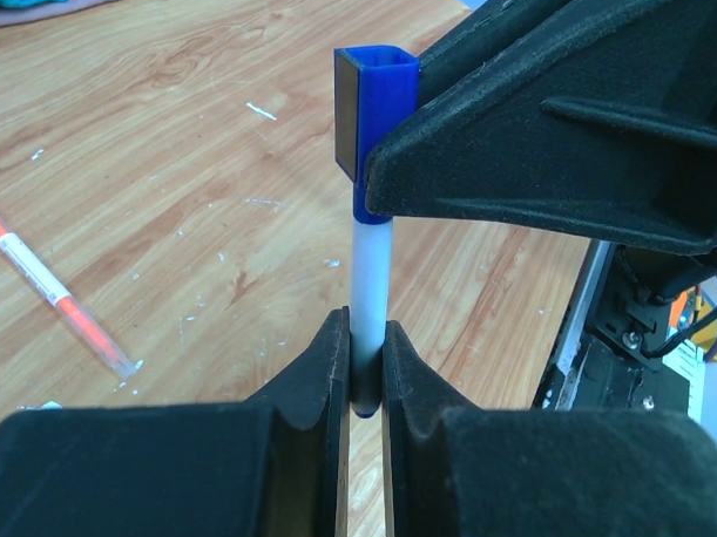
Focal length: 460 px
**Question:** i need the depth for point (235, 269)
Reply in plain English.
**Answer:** I'd say 291 millimetres.

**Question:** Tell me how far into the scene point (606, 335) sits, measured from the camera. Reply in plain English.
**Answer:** 362 millimetres from the camera.

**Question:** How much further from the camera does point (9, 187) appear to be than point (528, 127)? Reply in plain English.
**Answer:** Roughly 185 millimetres.

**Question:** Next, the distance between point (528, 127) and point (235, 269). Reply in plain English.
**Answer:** Around 236 millimetres.

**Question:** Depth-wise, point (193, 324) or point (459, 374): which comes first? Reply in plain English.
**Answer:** The closer one is point (193, 324).

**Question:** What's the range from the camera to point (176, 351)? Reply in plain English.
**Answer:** About 254 millimetres from the camera.

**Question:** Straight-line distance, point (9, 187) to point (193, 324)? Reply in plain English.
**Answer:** 133 millimetres or so.

